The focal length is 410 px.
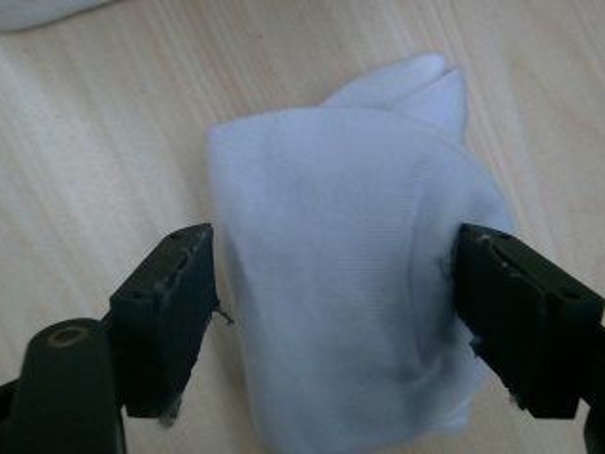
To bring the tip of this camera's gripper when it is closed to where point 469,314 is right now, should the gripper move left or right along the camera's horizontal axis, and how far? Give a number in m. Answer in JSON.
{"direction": "right", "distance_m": 0.028}

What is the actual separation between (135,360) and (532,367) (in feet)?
0.216

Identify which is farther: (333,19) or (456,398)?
(333,19)

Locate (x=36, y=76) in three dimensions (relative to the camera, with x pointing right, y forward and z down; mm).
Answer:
(-80, 122, -45)

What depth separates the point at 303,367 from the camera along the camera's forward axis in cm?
9.4

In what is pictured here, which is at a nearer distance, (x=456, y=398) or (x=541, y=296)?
(x=541, y=296)

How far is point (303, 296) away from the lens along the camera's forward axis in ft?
0.305

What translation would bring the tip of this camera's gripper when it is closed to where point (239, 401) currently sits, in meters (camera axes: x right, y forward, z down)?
(-0.029, 0.021, 0.051)

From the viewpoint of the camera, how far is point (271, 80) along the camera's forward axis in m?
0.132

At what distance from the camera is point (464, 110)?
110mm

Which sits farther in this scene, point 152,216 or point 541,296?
point 152,216

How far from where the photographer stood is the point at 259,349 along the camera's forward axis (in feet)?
0.309

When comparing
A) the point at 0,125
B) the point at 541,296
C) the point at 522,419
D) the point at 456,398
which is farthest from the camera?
the point at 522,419

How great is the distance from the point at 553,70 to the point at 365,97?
85mm

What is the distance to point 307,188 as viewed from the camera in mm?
91

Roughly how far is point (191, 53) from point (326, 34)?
0.143 ft

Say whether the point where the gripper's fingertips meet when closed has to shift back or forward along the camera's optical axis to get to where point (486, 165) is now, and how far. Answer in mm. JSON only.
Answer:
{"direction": "forward", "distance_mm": 31}

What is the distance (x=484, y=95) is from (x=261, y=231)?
100mm

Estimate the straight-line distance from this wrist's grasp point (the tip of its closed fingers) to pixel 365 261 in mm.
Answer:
21

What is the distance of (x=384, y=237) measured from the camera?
0.301 ft

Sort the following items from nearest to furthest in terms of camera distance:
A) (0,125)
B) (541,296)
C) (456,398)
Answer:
1. (541,296)
2. (456,398)
3. (0,125)

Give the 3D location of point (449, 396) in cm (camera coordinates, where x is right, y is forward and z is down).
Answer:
(3.4, 9.6, 4.0)

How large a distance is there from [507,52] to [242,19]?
0.092 meters

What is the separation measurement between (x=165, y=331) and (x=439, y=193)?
0.064 m

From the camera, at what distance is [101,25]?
12.4 cm

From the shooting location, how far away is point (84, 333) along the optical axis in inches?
2.48

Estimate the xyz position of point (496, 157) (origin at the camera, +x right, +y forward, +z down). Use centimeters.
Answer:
(6.8, 14.4, -2.4)
